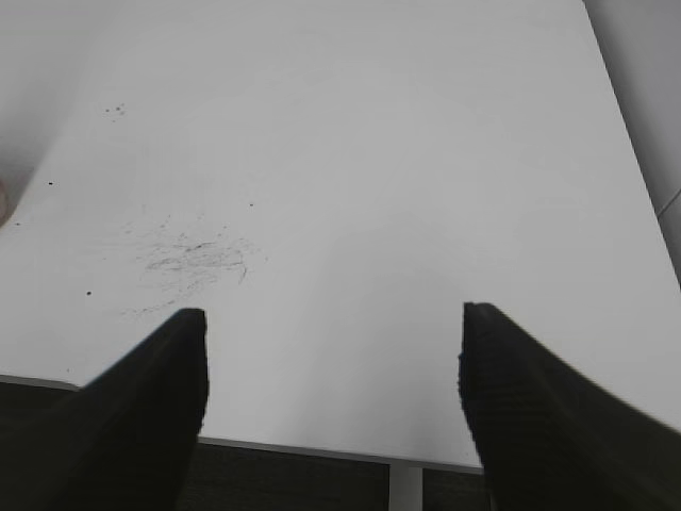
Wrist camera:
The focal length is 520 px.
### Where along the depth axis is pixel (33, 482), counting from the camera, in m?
0.060 m.

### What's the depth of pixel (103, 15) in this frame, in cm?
The depth is 58.0 cm.

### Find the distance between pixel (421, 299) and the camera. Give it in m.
Close to 0.400 m.

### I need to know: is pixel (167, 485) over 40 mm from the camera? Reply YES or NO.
YES

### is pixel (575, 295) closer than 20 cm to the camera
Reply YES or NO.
NO

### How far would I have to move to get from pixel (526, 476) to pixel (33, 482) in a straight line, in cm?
7.1 cm or so.

